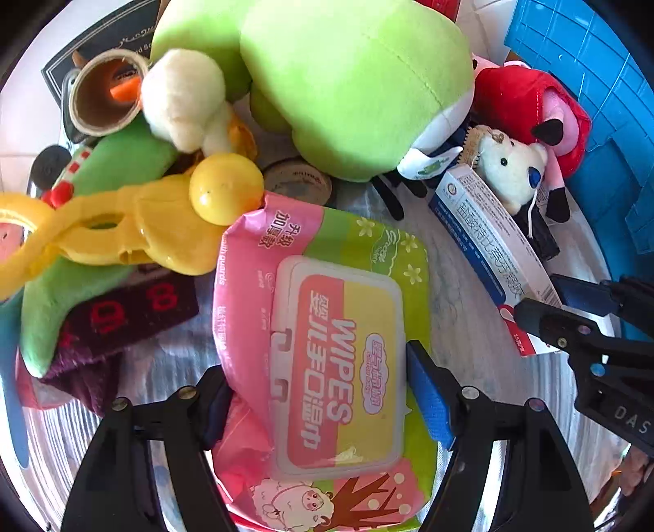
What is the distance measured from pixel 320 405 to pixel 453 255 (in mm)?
125

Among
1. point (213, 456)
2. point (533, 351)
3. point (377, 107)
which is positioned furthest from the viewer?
point (533, 351)

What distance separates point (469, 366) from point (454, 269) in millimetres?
62

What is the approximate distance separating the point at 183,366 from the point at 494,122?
31.0cm

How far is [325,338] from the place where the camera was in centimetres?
9.4

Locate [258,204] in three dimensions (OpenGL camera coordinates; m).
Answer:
(-0.028, 0.030, -0.098)

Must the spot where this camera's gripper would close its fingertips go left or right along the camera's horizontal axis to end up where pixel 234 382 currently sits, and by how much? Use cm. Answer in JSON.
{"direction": "left", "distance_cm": 3.2}

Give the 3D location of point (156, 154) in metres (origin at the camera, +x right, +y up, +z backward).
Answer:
(-0.085, 0.061, -0.094)

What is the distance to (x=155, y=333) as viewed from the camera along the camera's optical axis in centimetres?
10.1

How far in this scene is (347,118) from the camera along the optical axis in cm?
9.0

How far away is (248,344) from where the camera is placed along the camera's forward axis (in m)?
0.083

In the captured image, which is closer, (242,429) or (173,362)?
(242,429)

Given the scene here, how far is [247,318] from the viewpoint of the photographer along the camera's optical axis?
0.283ft

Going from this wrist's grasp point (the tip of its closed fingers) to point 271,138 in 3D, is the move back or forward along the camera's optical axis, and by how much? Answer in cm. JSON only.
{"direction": "forward", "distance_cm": 4.2}

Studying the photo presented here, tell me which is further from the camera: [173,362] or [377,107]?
[173,362]

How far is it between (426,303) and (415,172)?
69 millimetres

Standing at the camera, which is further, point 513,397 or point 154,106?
point 513,397

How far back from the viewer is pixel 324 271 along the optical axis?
4.06 inches

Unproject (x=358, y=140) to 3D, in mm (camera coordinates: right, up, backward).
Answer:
(14, 61, -100)

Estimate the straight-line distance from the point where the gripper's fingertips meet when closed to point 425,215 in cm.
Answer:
10.7

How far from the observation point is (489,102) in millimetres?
152

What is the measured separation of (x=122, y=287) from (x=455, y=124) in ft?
0.570

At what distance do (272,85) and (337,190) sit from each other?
0.087m

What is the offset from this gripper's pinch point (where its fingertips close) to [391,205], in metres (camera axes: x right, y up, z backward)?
(0.044, 0.082, -0.029)

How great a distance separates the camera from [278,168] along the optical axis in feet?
0.502

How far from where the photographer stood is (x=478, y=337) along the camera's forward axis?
5.20 inches

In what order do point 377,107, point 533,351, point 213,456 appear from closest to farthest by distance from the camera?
point 213,456, point 377,107, point 533,351
